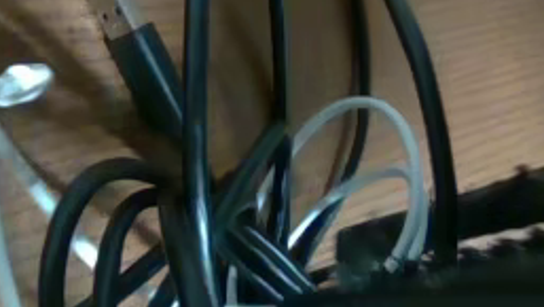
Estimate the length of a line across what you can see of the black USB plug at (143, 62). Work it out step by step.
Physical span ≈ 1.3 cm
Endpoints: (120, 74), (166, 52)
Span in pixels = √((166 - 120)² + (74 - 52)²) = 51 px
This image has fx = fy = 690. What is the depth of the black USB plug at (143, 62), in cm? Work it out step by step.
Depth = focal length · physical span / span in pixels = 690 · 1.3 / 51 = 17.6 cm
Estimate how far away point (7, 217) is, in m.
0.167
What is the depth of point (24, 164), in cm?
16.9
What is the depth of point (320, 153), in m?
0.229
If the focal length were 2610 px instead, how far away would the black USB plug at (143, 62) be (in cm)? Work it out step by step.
Depth = focal length · physical span / span in pixels = 2610 · 1.3 / 51 = 66.5 cm
